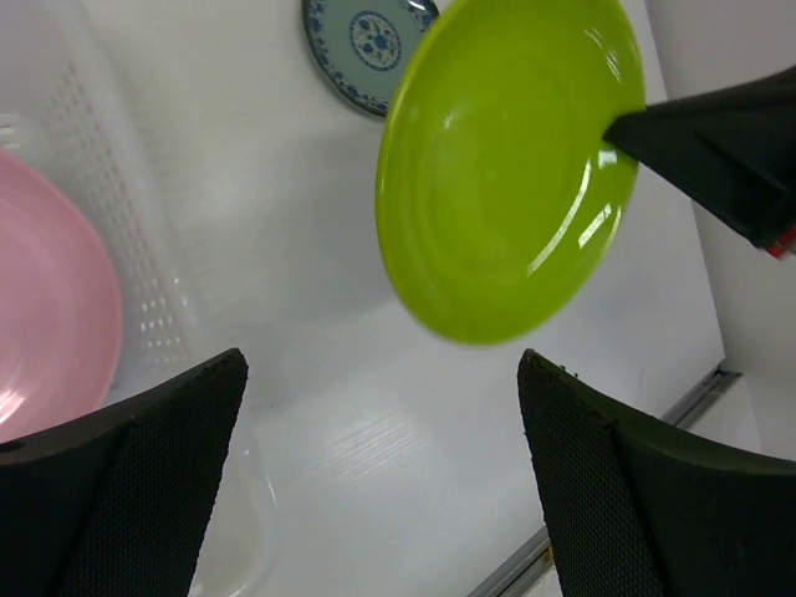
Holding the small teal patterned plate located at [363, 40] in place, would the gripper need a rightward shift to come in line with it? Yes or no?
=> No.
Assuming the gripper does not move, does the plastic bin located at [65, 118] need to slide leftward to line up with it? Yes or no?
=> No.
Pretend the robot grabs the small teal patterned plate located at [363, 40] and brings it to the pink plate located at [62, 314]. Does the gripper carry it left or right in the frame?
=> Left.
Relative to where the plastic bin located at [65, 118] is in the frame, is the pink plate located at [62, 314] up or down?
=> Down.
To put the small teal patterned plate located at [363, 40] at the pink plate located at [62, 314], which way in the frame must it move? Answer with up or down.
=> Down.
